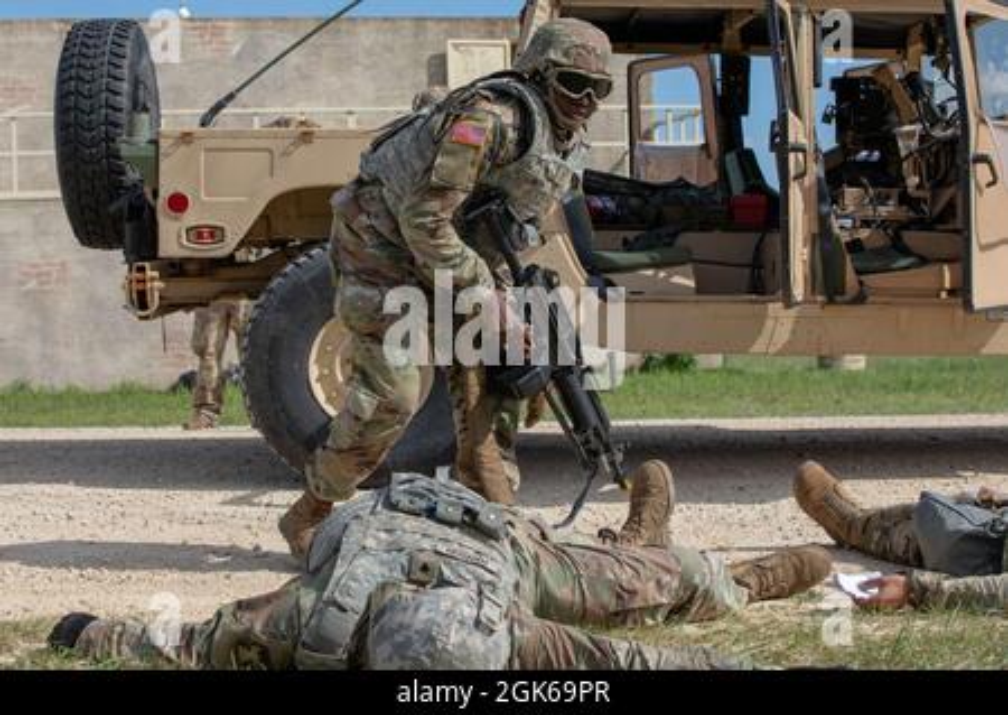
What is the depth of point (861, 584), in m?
7.69
